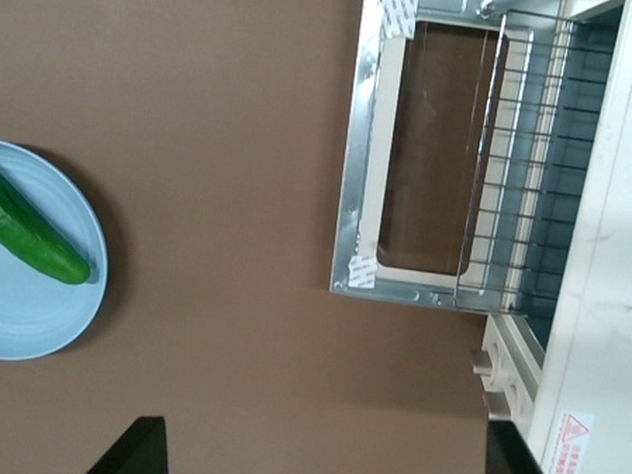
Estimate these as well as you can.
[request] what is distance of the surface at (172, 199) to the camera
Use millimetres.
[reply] Maybe 553mm.
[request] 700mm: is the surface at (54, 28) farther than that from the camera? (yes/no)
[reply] no
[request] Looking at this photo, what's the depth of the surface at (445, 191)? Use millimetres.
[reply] Roughly 528mm.
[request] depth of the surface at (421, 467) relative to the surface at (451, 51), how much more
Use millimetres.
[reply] I'd say 110mm.
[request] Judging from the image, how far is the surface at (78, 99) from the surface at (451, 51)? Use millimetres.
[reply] Roughly 356mm in a straight line.
